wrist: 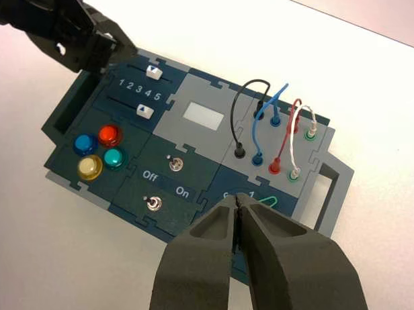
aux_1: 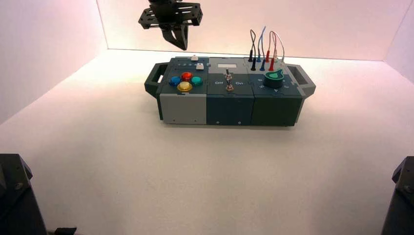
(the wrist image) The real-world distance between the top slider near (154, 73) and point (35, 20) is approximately 151 millimeters.
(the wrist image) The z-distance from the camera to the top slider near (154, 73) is 384 millimeters.
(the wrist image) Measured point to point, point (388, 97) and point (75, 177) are 471 millimeters apart.
